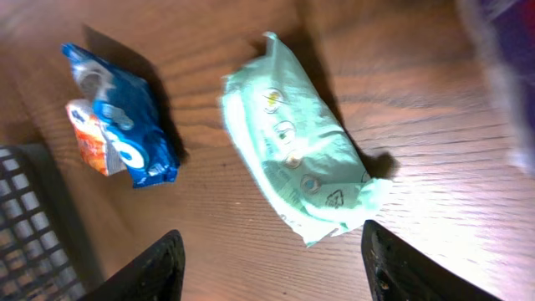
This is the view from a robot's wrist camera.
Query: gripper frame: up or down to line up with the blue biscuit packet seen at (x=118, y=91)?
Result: up
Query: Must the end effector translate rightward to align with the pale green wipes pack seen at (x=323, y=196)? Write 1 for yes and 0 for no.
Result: 1
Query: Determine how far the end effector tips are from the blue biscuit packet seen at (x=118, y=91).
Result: 7.3 in
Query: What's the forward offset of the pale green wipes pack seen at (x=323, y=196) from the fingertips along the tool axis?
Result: 2.0 in
